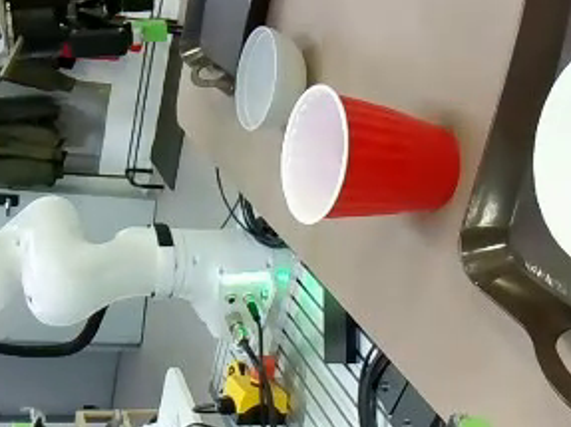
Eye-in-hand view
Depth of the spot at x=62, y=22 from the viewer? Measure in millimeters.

716 millimeters

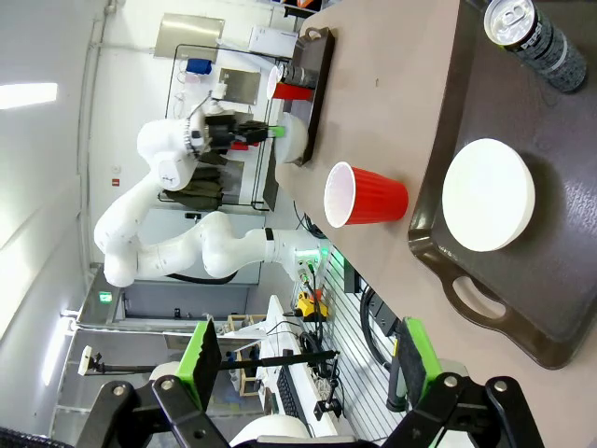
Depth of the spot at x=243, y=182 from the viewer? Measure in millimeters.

4828 millimeters

